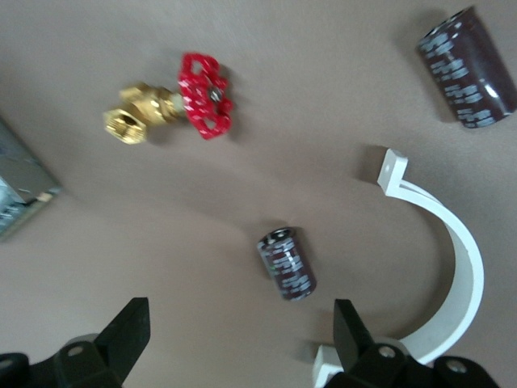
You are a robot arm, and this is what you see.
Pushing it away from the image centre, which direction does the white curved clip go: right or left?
Right.
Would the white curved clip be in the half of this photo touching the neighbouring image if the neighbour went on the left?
No.
